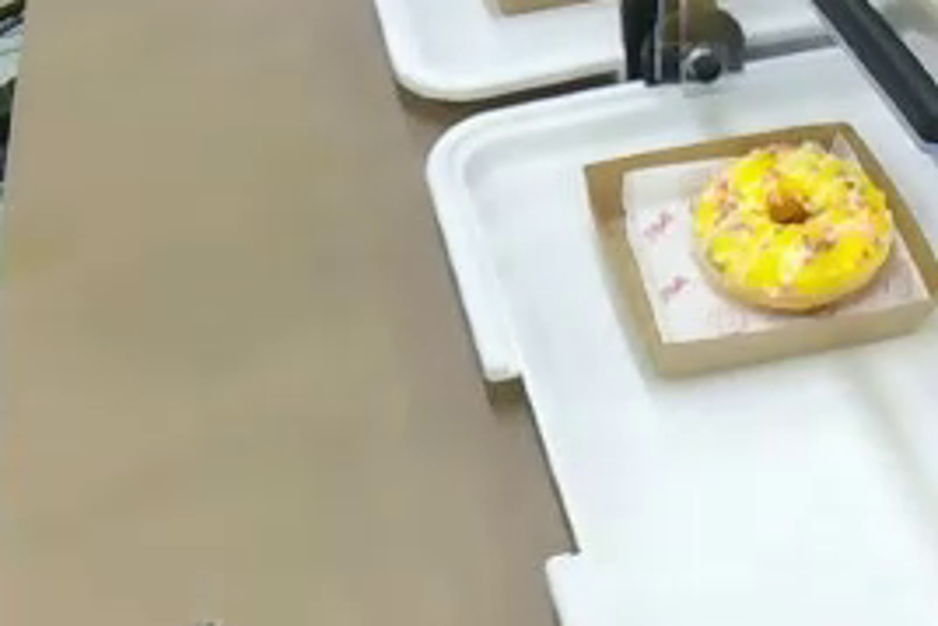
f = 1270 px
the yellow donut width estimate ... 9.2cm
